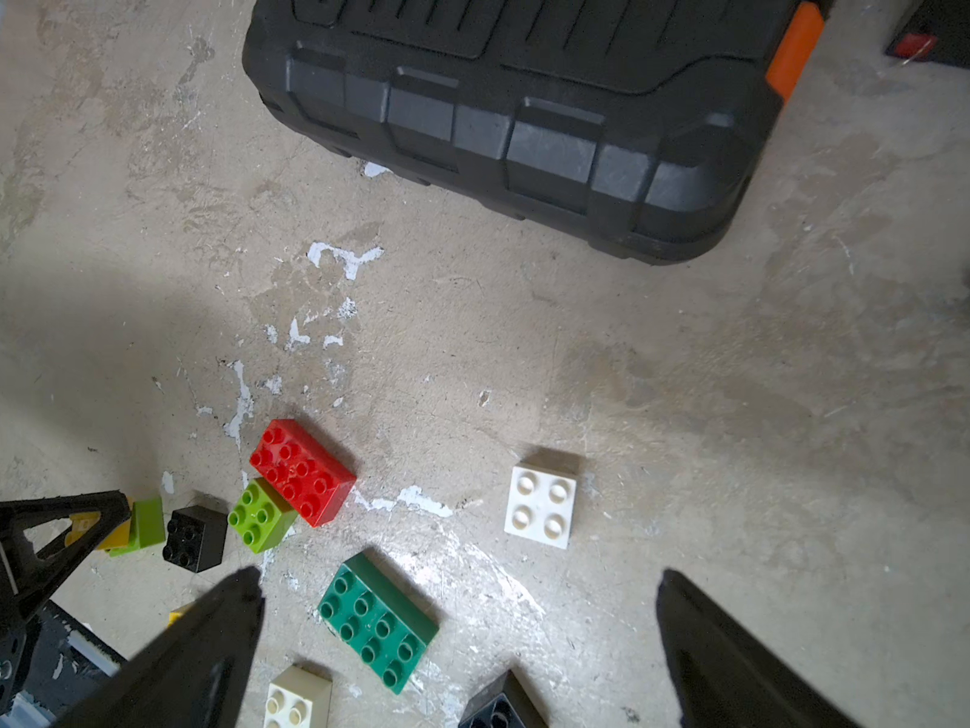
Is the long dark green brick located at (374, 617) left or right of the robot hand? Left.
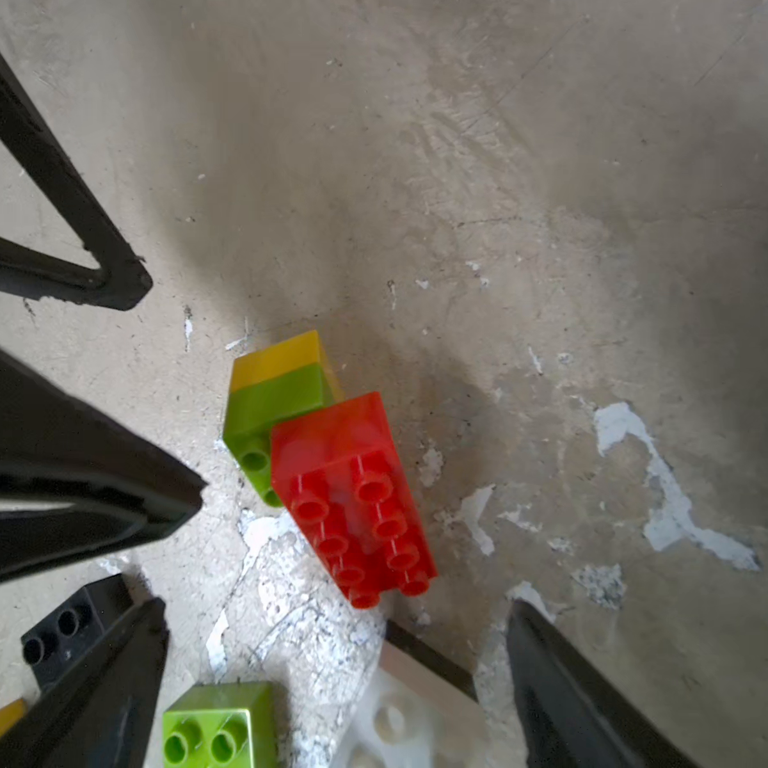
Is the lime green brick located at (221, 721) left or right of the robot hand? Left.
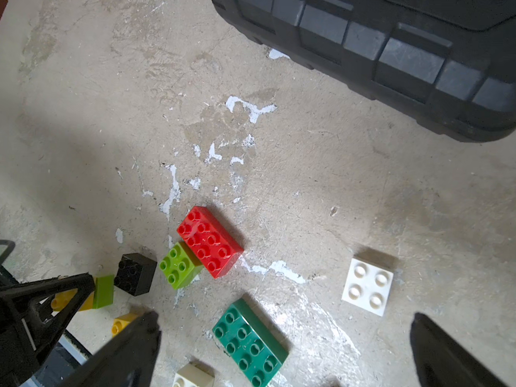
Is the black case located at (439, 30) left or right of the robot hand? Right.
